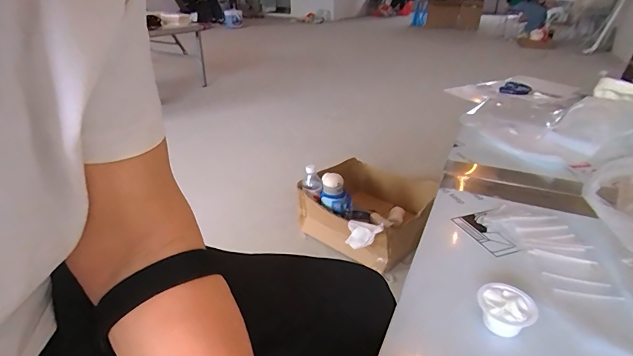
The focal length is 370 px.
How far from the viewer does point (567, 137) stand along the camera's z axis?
0.774 meters

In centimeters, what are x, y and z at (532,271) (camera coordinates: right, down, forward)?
(25.8, 11.2, 44.3)

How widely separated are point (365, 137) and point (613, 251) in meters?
1.539

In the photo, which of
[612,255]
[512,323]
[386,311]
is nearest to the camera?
[512,323]

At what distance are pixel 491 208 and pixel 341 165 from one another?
0.939 meters

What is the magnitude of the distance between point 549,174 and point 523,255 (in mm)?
308

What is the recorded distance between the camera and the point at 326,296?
1.319ft

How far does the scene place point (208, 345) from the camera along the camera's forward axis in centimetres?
22.7

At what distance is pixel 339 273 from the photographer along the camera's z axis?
41.0 cm

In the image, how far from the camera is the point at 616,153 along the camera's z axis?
0.681 metres

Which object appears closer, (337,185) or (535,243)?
(535,243)

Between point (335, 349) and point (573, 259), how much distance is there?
0.315 m

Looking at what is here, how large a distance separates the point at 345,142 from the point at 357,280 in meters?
1.778

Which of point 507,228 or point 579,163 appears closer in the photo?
point 507,228

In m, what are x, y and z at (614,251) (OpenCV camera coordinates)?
(0.366, 0.091, 0.454)

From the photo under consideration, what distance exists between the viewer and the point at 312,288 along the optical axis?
0.404 m

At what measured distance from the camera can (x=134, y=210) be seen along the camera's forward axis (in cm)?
22.8

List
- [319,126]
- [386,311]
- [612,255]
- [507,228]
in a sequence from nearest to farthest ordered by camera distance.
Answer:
[386,311], [612,255], [507,228], [319,126]

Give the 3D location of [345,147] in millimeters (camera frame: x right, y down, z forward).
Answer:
(165, -177, 2121)

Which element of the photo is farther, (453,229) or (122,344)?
(453,229)

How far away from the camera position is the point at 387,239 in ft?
3.320

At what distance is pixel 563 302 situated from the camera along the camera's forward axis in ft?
1.319

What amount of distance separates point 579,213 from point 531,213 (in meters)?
0.072
